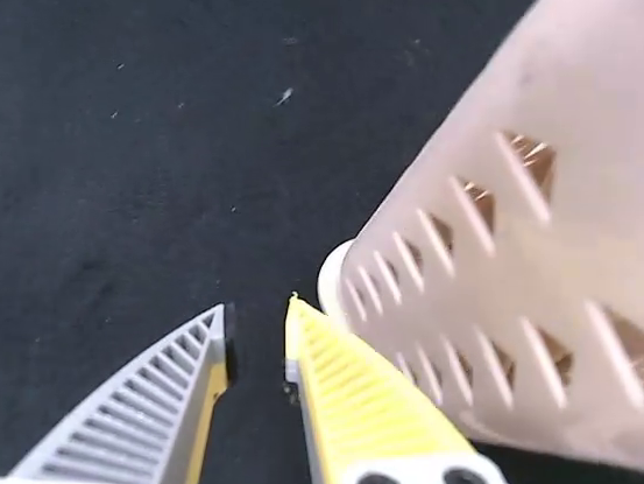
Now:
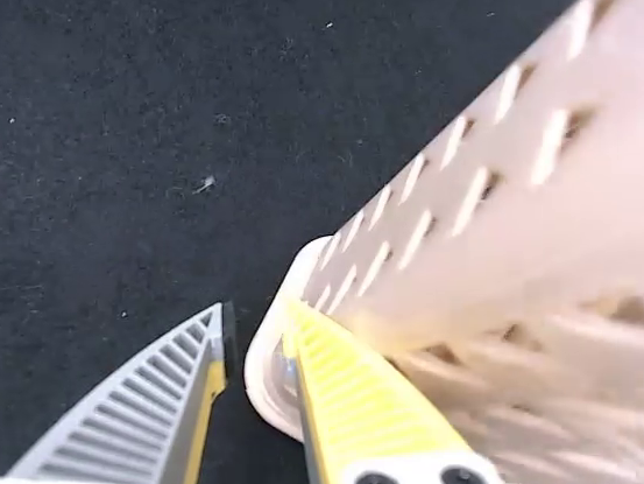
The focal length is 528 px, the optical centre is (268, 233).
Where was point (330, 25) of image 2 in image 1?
out of view
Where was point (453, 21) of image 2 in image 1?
out of view
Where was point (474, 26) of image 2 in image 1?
out of view
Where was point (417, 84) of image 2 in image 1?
out of view
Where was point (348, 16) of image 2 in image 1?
out of view
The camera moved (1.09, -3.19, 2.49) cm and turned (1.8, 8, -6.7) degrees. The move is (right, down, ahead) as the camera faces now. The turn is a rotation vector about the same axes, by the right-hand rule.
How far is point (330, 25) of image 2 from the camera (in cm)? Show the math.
Match in image 1: out of view, so can't triangulate
Depth ≈ 23.3 cm
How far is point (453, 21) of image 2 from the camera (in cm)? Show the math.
Match in image 1: out of view, so can't triangulate
Depth ≈ 25.2 cm
